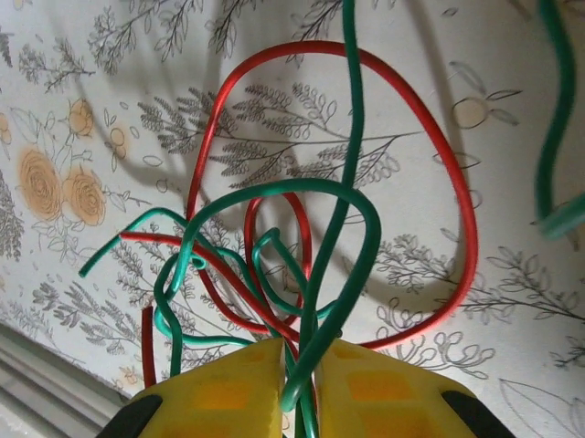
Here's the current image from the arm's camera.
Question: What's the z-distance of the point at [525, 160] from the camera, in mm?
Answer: I'd estimate 89mm.

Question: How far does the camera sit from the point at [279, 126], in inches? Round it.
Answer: It's roughly 5in from the lens.

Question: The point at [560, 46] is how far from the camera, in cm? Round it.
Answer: Its depth is about 8cm.

